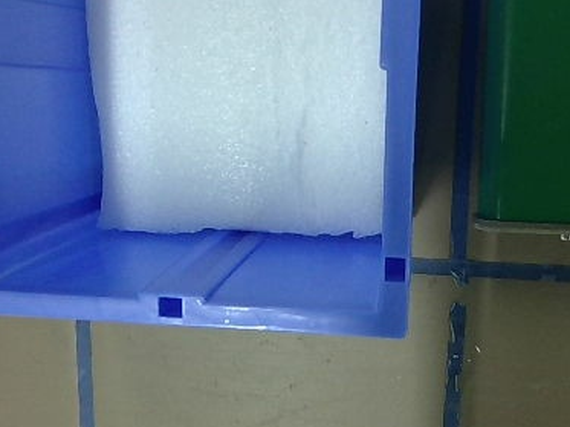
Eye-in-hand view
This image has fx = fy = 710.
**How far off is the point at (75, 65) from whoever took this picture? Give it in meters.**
0.39

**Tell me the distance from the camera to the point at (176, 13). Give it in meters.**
0.39

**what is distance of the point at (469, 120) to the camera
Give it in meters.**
0.40

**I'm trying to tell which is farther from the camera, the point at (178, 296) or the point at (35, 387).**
point at (35, 387)

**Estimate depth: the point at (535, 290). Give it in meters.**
0.41

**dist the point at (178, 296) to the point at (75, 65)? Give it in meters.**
0.16

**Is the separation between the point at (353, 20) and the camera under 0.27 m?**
no

